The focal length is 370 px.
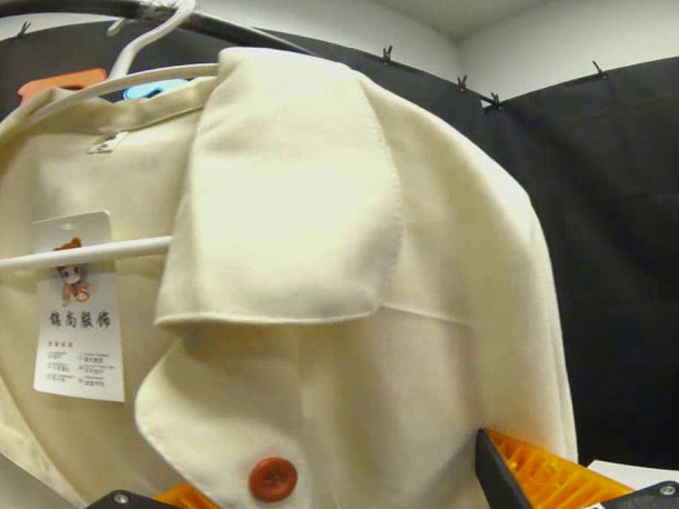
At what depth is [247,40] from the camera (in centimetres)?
21.8

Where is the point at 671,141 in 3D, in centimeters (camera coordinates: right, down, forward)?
(112.4, -48.6, 77.0)

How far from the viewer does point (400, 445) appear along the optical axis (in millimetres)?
118

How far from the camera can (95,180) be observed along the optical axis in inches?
5.96

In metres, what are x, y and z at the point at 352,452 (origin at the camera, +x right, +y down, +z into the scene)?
(0.003, 0.089, 0.122)

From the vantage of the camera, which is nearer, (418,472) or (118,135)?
(418,472)

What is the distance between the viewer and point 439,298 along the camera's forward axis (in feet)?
0.449

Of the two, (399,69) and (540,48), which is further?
(540,48)

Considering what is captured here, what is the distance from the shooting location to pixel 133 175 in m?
0.154

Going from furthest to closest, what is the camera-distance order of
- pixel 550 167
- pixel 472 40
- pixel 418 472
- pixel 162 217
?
1. pixel 472 40
2. pixel 550 167
3. pixel 162 217
4. pixel 418 472

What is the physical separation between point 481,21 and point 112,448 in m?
2.626

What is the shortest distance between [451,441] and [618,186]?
1.314 m

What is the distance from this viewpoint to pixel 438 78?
3.965 feet

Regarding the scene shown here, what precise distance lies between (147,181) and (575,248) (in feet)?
4.393

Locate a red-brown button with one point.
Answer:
[275, 480]

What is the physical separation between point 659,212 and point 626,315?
42.9cm

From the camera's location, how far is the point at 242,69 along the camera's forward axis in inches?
5.56

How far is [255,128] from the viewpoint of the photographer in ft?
0.415

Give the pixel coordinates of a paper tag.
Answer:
(78, 305)
